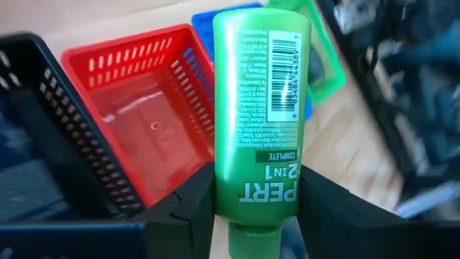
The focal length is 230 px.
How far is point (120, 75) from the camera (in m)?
0.209
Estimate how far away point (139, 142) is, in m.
0.220
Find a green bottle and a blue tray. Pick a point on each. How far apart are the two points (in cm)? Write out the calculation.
Green bottle: at (260, 116), depth ≈ 7.6 cm
Blue tray: at (204, 26), depth ≈ 22.7 cm
Offset in the image plane ≈ 10.5 cm
Depth offset = 22.7 - 7.6 = 15.1 cm
Distance = sqrt(offset in the image plane^2 + depth offset^2) = sqrt(10.5^2 + 15.1^2) = 18.4 cm
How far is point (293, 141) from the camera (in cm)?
8.1
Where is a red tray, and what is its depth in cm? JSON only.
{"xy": [140, 108], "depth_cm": 22.7}
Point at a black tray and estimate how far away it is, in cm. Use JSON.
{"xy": [43, 129], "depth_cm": 16.9}
